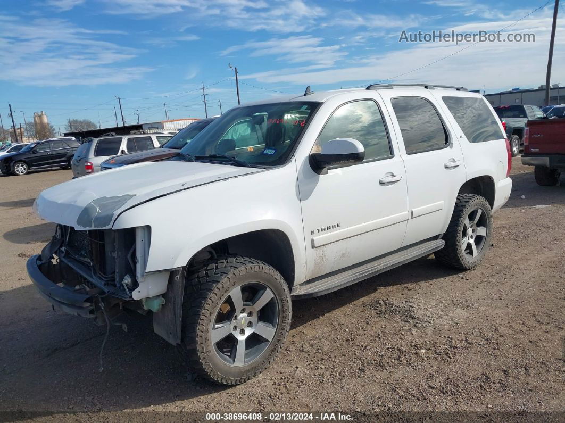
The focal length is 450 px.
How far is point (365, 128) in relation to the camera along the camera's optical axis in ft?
13.1

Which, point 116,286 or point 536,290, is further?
point 536,290

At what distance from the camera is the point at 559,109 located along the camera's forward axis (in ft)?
68.6

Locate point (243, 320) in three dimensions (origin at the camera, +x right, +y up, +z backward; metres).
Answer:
(-0.27, -0.75, -3.12)

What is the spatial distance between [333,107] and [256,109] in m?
0.81

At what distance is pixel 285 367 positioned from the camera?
3.32m

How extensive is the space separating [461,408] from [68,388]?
2.64 metres

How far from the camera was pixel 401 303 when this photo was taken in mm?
4316

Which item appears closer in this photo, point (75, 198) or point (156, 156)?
point (75, 198)

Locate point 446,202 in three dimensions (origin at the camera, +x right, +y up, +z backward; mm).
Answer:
(1684, 87, -4609)

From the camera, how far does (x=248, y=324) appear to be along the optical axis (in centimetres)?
317

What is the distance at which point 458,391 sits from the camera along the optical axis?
2.91 metres

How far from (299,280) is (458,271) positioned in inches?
95.6

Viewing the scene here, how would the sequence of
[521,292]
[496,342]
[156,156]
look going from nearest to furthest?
[496,342] → [521,292] → [156,156]

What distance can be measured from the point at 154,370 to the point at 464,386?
7.17ft

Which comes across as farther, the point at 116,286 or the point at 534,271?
the point at 534,271

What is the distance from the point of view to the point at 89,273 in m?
3.16

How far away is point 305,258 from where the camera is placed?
3.44 meters

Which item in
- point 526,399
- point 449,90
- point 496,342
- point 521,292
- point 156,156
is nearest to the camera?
point 526,399

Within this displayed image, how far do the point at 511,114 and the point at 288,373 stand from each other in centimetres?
1787

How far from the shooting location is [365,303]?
4375mm

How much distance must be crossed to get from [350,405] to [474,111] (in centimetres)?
386

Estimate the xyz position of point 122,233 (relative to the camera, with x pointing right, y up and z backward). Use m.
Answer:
(-1.01, -0.14, -2.83)
